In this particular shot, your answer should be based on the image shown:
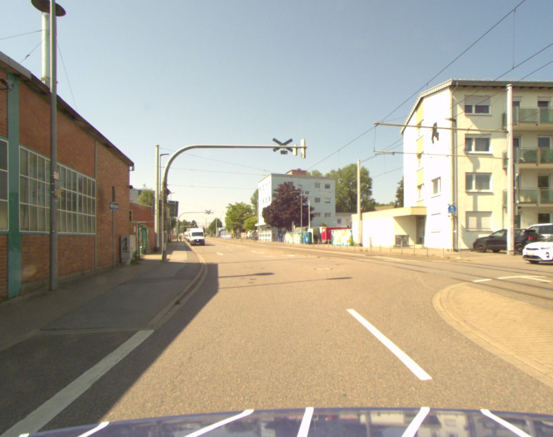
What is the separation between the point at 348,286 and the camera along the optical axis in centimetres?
989

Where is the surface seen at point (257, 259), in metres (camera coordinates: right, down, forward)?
(-1.10, 2.75, 22.78)

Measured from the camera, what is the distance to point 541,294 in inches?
307

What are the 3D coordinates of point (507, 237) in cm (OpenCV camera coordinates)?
(1327, 111, 1822)

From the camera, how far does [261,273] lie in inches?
560

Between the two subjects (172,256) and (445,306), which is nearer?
(445,306)

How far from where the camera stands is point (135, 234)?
758 inches

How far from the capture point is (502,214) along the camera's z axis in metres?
22.8

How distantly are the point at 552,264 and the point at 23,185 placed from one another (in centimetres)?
1852

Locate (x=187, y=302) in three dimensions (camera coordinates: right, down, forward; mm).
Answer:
(-2159, 2123, 8684)

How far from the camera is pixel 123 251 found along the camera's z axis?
16243mm

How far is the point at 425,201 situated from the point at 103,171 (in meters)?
23.7

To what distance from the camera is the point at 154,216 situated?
32976mm

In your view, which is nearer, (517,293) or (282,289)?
(517,293)

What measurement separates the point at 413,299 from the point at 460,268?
8.23 metres

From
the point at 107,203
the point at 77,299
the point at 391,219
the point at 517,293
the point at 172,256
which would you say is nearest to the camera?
the point at 517,293

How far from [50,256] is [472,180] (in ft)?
80.4

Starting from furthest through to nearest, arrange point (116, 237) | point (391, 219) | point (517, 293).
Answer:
point (391, 219)
point (116, 237)
point (517, 293)

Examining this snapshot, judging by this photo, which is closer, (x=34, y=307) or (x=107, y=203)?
(x=34, y=307)

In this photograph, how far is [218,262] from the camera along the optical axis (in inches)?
852

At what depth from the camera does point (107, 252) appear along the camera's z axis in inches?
544

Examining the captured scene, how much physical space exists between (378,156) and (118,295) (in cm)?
1383

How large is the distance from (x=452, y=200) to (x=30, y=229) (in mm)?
23042
